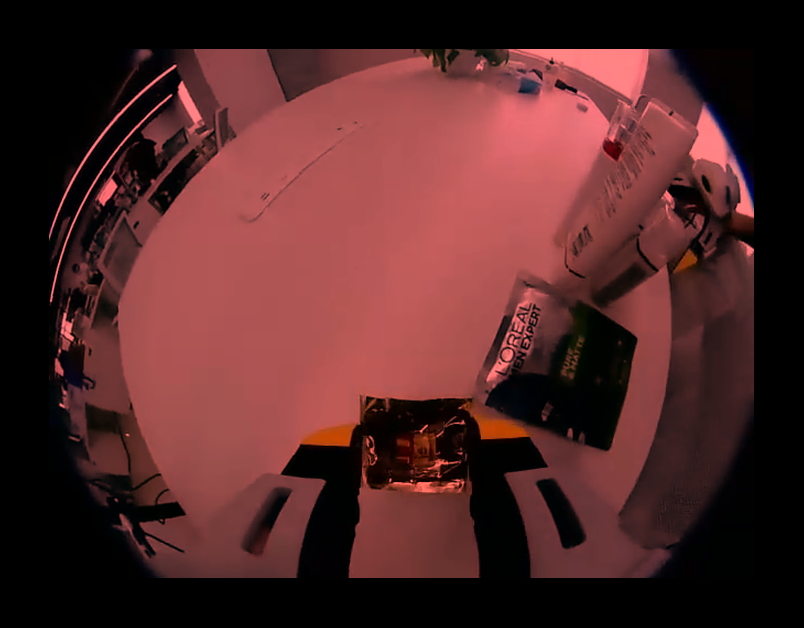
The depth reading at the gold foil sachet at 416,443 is 4.6 in.
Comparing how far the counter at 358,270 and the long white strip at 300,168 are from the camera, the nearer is the counter.
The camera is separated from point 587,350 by 6.1 in.
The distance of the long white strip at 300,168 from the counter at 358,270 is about 9.3 in.
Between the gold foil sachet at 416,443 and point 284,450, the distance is 4.9 in.
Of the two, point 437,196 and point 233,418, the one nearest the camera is point 233,418.
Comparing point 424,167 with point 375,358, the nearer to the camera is point 375,358.
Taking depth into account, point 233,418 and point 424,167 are 14.1 in apart.
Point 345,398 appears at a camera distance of 6.6 in.
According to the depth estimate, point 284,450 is 6.1 in from the camera.
